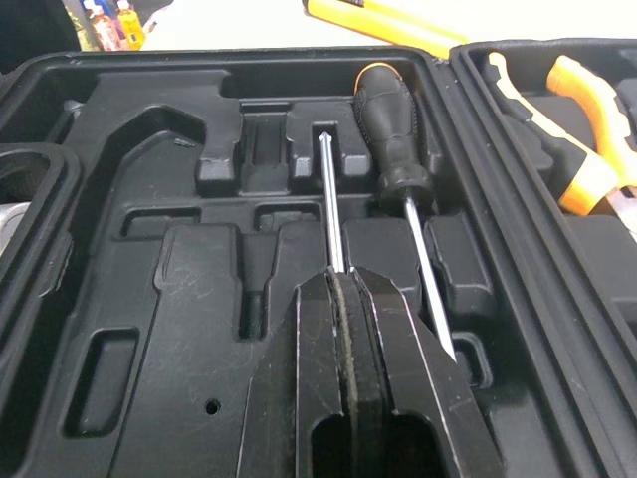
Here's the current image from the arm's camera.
farther from camera (the black-handled screwdriver at (389, 129) vs point (236, 236)): The black-handled screwdriver at (389, 129)
estimated depth of point (115, 94): 17.5 centimetres
sensor-to-point (530, 215) distance: 12.0 centimetres
point (79, 427) camera depth: 10.3 centimetres
point (432, 171) distance to camera: 14.5 centimetres
